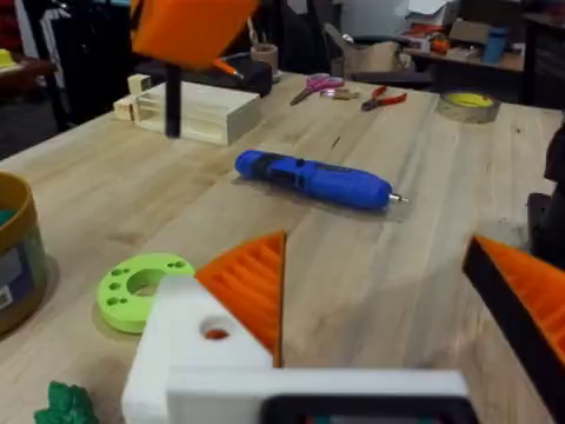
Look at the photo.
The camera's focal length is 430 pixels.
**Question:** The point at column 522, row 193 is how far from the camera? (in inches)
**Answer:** Approx. 22.7 in.

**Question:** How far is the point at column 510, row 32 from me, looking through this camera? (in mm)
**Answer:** Approx. 2026 mm.

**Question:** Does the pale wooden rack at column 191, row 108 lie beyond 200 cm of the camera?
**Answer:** No.

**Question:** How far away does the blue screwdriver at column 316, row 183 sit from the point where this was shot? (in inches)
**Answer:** Approx. 20.6 in.

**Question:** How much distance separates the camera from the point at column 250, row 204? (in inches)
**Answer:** Approx. 21.0 in.

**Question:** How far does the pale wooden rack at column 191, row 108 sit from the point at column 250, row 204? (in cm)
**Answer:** Approx. 25.0 cm.

